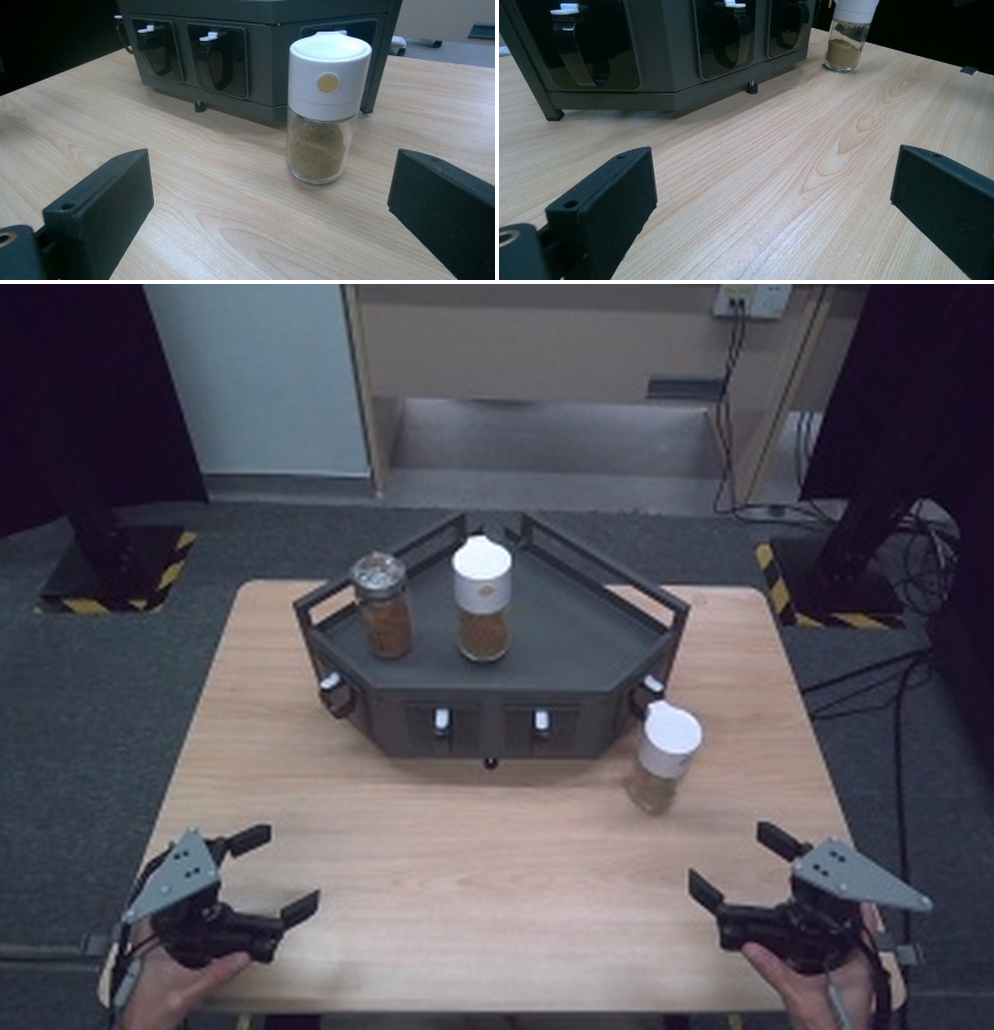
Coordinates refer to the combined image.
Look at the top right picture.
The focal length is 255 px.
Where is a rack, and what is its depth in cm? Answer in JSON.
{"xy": [668, 57], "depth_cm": 21.6}
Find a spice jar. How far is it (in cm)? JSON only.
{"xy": [848, 39], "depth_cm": 40.4}
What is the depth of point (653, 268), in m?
0.144
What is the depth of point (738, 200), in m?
0.190
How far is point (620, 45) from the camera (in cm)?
20.8
